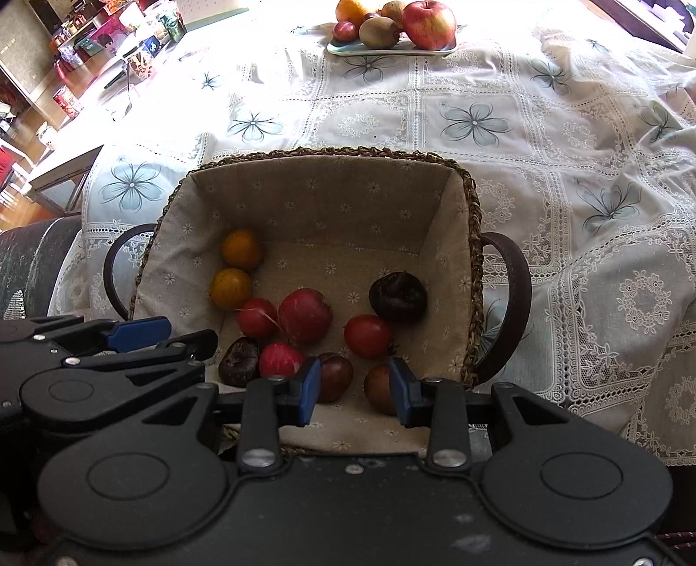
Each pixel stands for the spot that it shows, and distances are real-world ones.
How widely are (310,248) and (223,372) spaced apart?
0.441ft

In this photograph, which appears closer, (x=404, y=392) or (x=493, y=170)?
(x=404, y=392)

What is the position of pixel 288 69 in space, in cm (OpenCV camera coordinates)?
(-10.1, -32.2, 39.8)

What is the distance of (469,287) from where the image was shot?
173 mm

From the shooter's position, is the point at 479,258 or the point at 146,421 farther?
the point at 479,258

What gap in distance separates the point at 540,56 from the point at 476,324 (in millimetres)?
445

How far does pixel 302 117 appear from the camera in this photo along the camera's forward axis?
37.0 centimetres

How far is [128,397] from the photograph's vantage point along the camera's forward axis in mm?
84

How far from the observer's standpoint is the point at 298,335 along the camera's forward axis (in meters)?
0.244

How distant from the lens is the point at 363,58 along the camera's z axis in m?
0.377

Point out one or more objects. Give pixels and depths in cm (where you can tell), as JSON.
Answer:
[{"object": "brown fruit", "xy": [378, 387], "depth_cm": 22.3}, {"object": "apple", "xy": [429, 24], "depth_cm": 30.9}, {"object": "woven basket", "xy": [471, 217], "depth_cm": 18.2}, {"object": "dark plum", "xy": [337, 376], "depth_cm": 23.3}, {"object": "lace flowered tablecloth", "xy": [543, 130]}, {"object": "pale plate", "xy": [399, 49], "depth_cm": 36.5}]

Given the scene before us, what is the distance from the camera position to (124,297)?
255 mm

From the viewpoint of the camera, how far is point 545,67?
324mm

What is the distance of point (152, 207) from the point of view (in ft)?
0.982

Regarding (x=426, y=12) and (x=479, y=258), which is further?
(x=426, y=12)

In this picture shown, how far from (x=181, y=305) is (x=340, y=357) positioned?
5.59 inches

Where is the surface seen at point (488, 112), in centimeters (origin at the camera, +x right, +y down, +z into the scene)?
(15.2, -20.0, 31.5)

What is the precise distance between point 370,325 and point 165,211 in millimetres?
194
